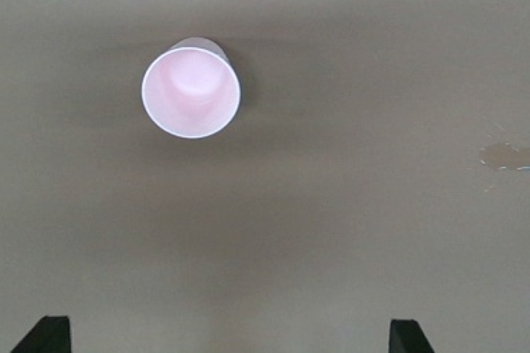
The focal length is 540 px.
Q: What's the forward offset of the pink cup at x=189, y=85 from the fingertips along the tool axis?
(A) 9.4 cm
(B) 34.7 cm
(C) 18.0 cm
A: B
Q: How far should the hand move laterally to line up with the pink cup at x=189, y=85?
(A) left: 6.2 cm
(B) right: 6.2 cm
A: A
Q: Based on the hand-eye camera, up or down to aim at the pink cup at x=189, y=85?
(A) up
(B) down
A: A
